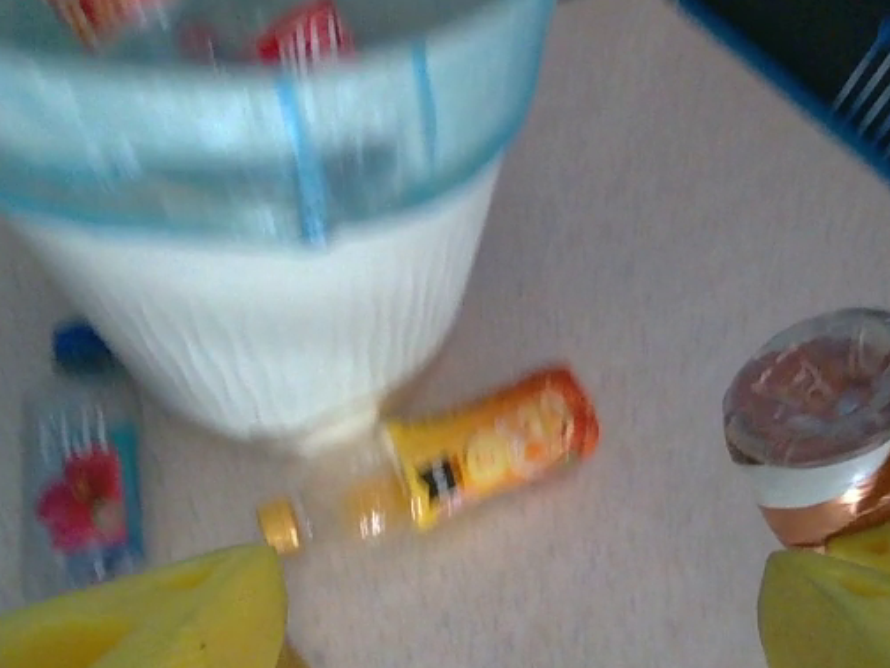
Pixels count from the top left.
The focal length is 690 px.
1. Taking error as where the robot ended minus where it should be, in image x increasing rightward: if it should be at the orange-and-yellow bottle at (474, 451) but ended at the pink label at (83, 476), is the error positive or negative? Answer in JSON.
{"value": "negative"}
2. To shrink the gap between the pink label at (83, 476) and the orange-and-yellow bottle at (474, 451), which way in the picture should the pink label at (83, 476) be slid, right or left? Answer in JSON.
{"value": "right"}
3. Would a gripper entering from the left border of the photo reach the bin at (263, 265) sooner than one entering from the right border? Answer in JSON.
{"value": "yes"}
